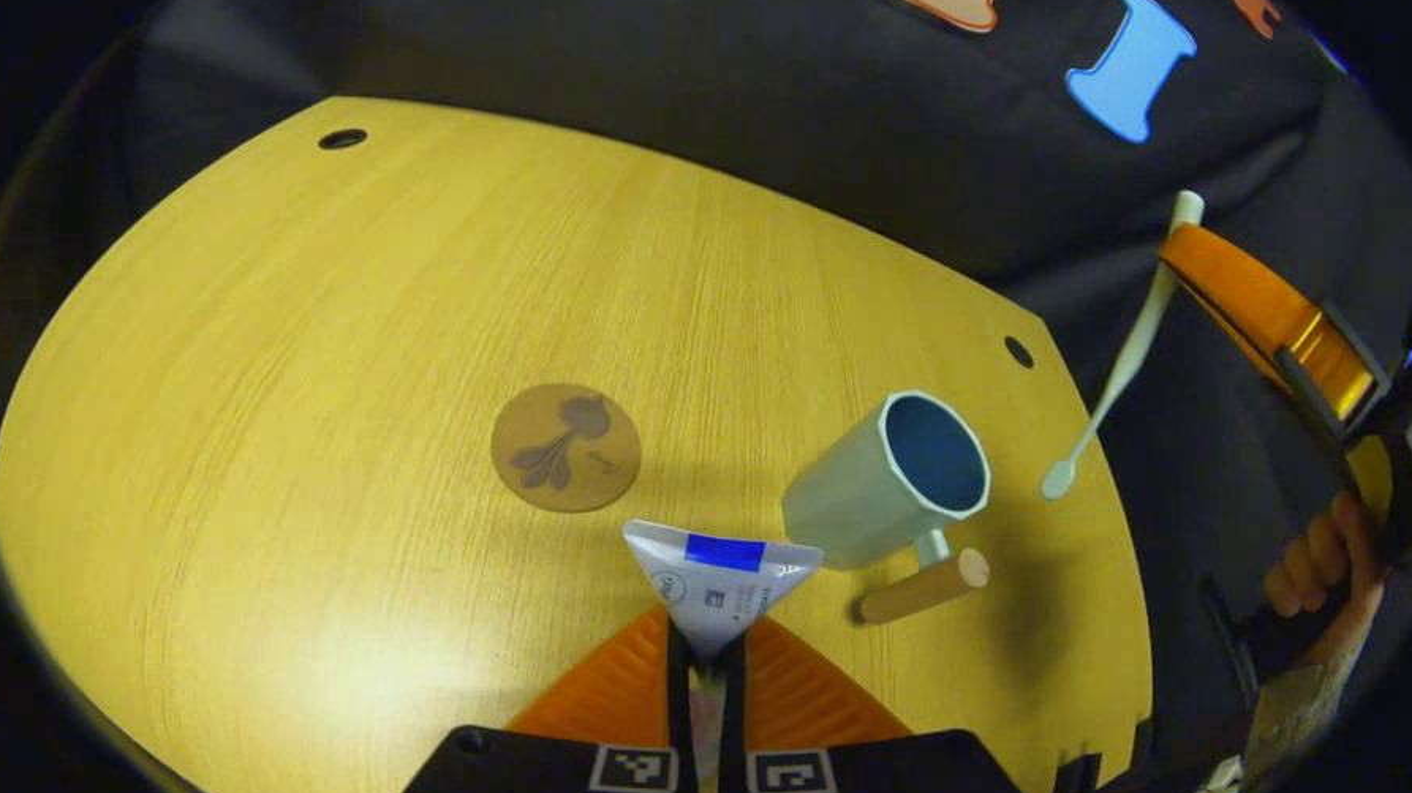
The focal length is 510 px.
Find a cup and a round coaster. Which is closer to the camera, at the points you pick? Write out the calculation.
Cup: at (895, 482), depth ≈ 21.2 cm
Round coaster: at (565, 439), depth ≈ 27.2 cm
Comparison: 21.2 < 27.2
Answer: cup
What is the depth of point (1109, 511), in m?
0.455
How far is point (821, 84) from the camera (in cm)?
42.5
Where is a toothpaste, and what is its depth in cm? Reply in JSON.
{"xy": [720, 577], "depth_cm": 11.5}
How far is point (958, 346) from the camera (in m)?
0.512
